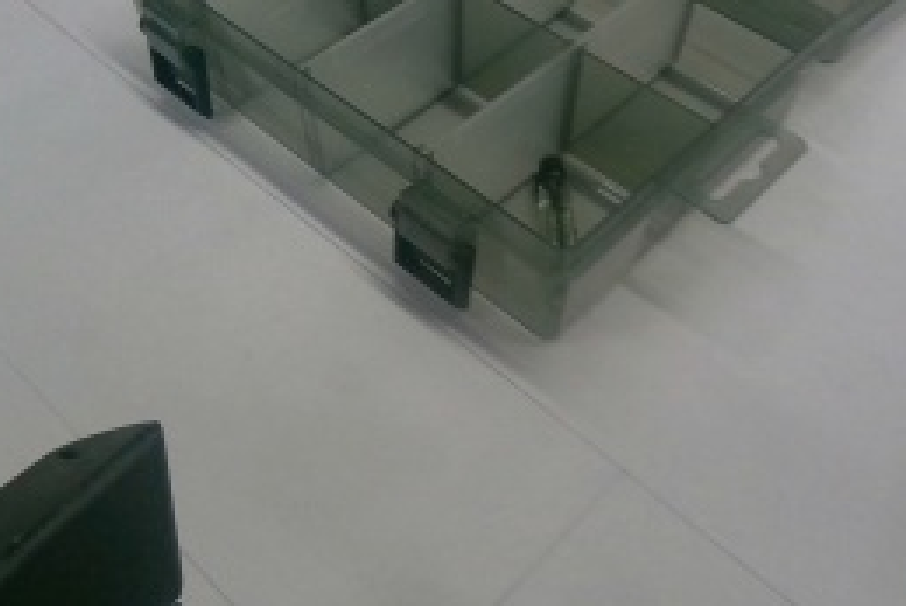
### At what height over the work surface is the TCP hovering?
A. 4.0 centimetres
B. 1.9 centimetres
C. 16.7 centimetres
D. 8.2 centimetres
D

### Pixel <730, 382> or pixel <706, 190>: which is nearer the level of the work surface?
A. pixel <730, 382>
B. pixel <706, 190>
A

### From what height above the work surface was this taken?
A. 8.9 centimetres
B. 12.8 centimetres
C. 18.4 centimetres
C

